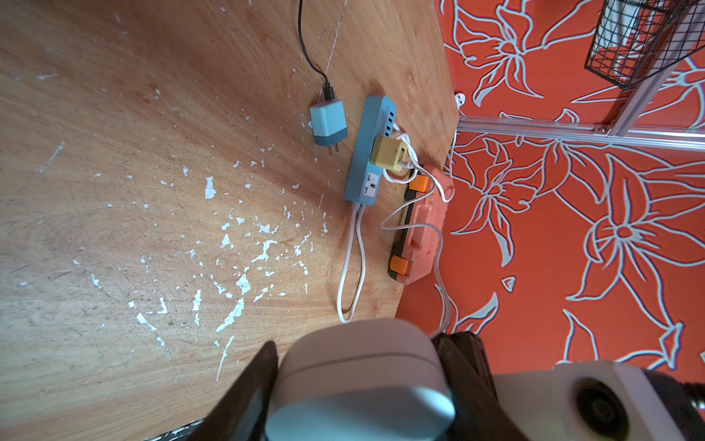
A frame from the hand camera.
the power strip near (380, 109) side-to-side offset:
1.4 inches right
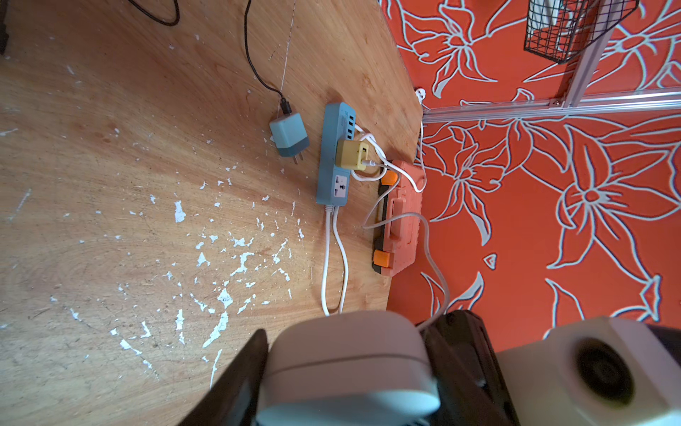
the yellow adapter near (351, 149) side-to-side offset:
0.4 inches right
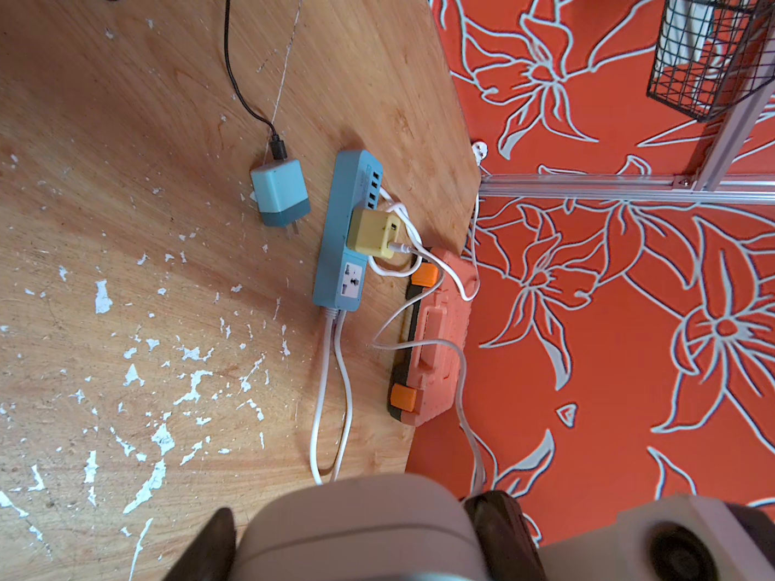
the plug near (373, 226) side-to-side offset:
0.8 inches right
